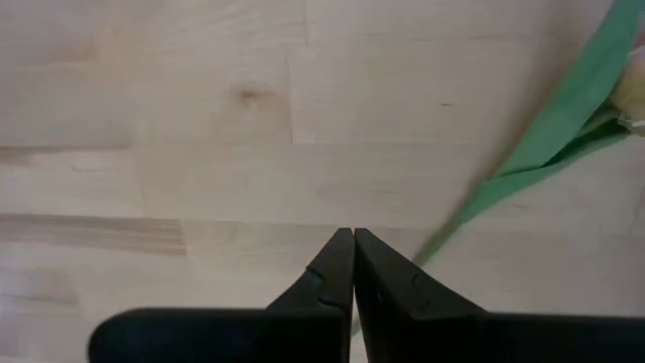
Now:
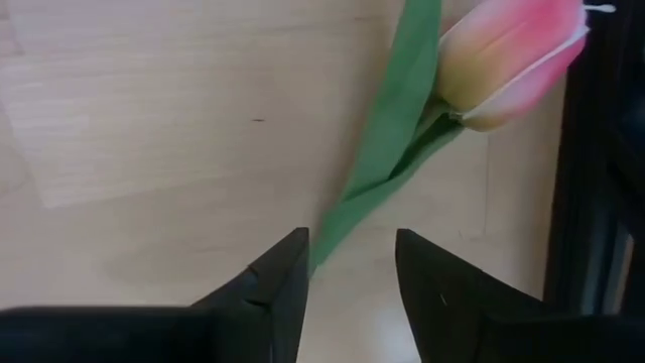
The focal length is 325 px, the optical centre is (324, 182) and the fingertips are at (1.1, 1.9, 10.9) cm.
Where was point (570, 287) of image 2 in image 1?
out of view
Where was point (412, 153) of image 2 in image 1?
[572, 148]
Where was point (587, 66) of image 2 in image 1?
out of view
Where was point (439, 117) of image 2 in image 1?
[607, 121]
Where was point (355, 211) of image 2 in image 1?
[504, 187]
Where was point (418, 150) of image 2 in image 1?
[579, 146]
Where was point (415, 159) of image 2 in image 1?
[573, 154]
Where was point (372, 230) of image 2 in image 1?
[514, 207]
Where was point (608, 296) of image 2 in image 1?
out of view
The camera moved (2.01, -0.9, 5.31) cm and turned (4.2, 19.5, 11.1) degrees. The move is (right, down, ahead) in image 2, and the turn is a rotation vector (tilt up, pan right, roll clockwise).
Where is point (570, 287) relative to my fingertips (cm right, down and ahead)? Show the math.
Same point in image 1: out of view, so can't triangulate
Depth by eye ≈ 17.4 cm
Right of the camera ≈ 13.4 cm
Down from the camera ≈ 5.7 cm
From the fingertips = (right, down, depth) - fingertips = (13.4, 5.7, 17.4) - (1.1, 1.9, 10.9) = (12.3, 3.8, 6.5) cm
Between the fingers? no
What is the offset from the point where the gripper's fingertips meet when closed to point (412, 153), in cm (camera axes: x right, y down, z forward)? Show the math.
Same point in image 1: (572, 148)
Lens distortion: small
Corrected for the turn = (572, 148) rotated by (-4.2, -19.5, -11.1) degrees = (421, 146)
Parallax in x = 421 - 412 = 9 px, too small to triangulate
Depth by eye ≈ 13.0 cm
Right of the camera = (x - centre x) × depth / focal length = (412 - 324) × 13.0 / 325 = 3.5 cm
Down from the camera = (y - centre y) × depth / focal length = (153 - 182) × 13.0 / 325 = -1.2 cm
From the fingertips = (right, down, depth) - fingertips = (3.5, -1.2, 13.0) - (1.1, 1.9, 10.9) = (2.4, -3.1, 2.1) cm
Between the fingers? no
